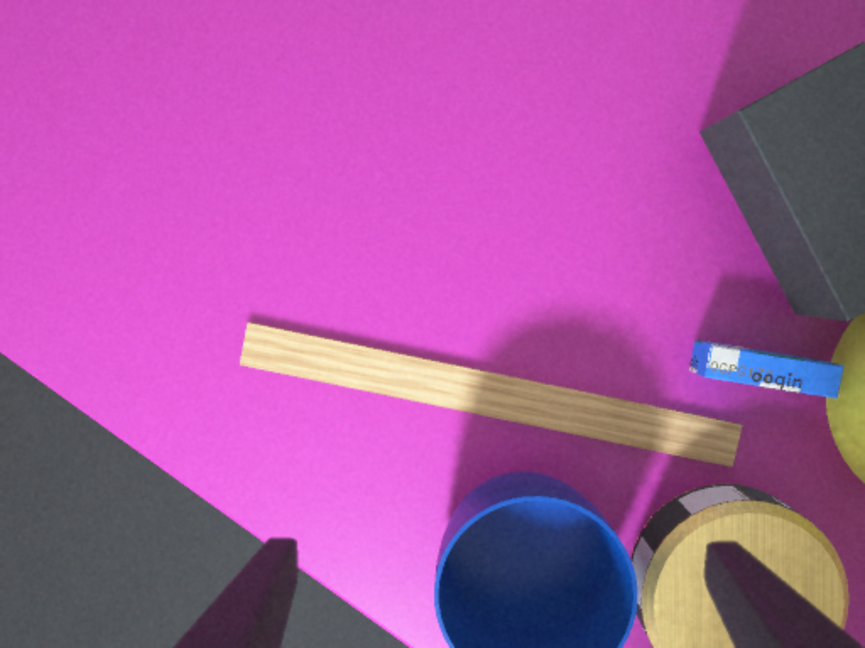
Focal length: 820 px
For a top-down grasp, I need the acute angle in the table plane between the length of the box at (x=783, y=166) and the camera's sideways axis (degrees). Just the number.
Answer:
61
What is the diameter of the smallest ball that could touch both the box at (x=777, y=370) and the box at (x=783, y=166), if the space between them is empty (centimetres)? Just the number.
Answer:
1.8
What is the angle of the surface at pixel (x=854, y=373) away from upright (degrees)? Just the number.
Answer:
1
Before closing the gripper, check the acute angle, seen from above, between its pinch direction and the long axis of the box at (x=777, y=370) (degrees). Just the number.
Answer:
9
